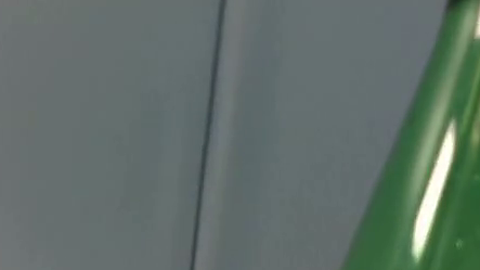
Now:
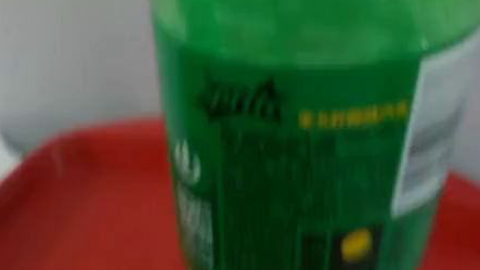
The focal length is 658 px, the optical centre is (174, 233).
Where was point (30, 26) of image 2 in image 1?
out of view
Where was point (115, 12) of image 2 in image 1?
out of view
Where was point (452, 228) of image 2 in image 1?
out of view
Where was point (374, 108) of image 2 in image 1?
out of view
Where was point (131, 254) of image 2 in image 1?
out of view
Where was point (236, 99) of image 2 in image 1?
out of view
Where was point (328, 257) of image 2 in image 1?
out of view
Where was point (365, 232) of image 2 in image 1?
out of view
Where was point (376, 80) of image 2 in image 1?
out of view
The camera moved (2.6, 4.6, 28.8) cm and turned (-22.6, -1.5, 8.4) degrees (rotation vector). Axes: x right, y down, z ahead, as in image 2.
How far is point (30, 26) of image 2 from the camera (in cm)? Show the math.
Match in image 1: out of view, so can't triangulate
Estimated depth ≈ 33.1 cm
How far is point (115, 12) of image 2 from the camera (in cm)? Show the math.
Match in image 1: out of view, so can't triangulate
Estimated depth ≈ 30.7 cm
